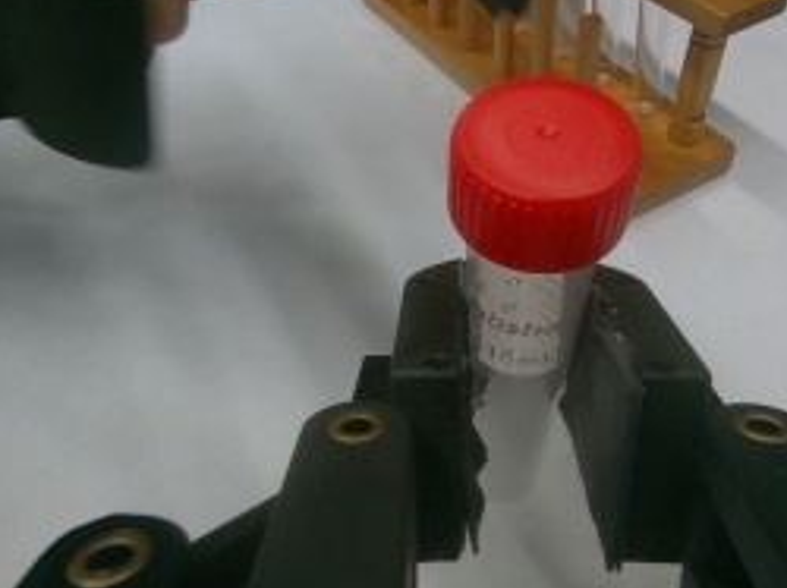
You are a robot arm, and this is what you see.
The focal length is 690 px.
The physical width of the red cap comes out to 1.8 centimetres.
From the viewpoint of this photo, the red cap is 6.4 centimetres away.
